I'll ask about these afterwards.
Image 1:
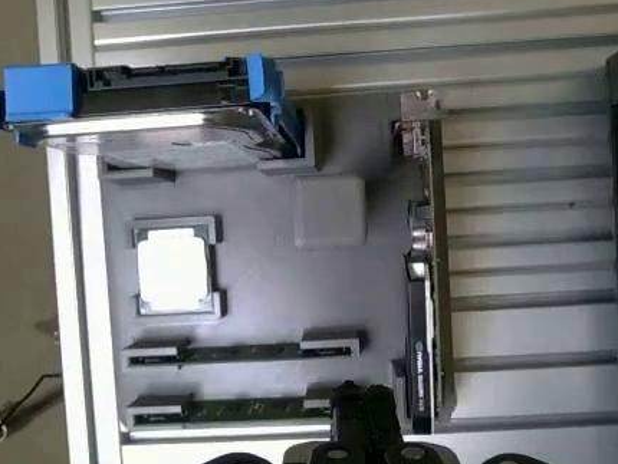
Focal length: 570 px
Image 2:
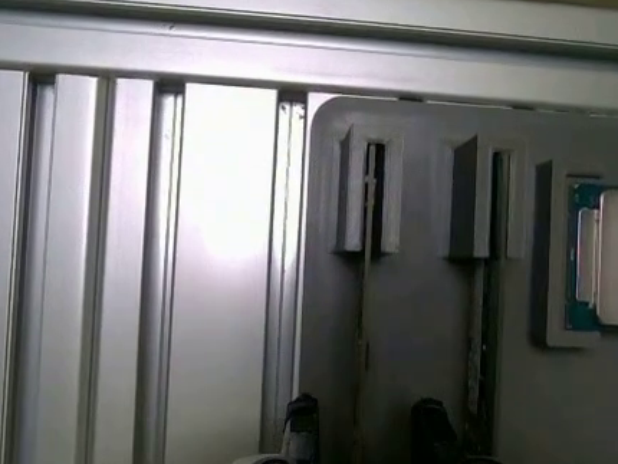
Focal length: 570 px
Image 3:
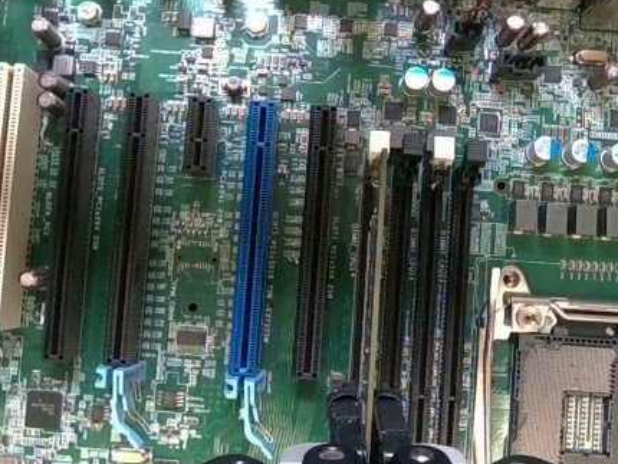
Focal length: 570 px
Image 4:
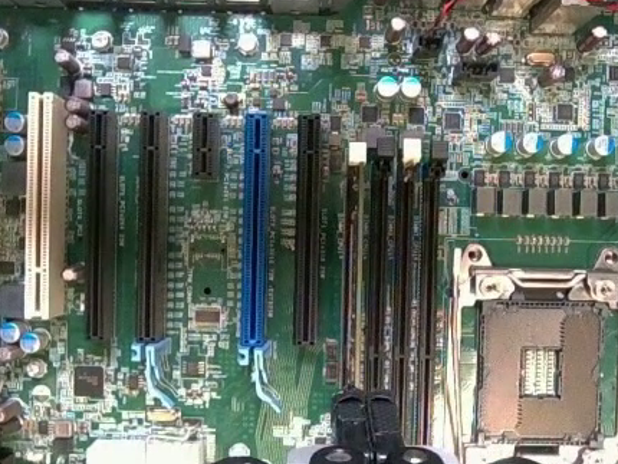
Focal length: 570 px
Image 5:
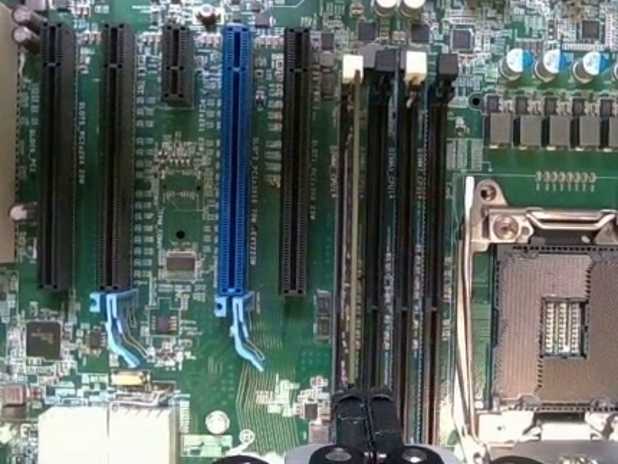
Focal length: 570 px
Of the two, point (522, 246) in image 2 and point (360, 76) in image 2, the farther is point (360, 76) in image 2.
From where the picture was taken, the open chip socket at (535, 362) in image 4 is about 8.8 inches away.
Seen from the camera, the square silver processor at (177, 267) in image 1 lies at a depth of 13.7 inches.
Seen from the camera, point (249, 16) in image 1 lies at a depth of 14.5 inches.
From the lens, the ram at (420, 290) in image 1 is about 11.0 inches away.
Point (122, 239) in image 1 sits 14.3 inches from the camera.
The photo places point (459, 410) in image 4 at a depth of 8.7 inches.
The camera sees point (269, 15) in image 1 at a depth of 14.5 inches.
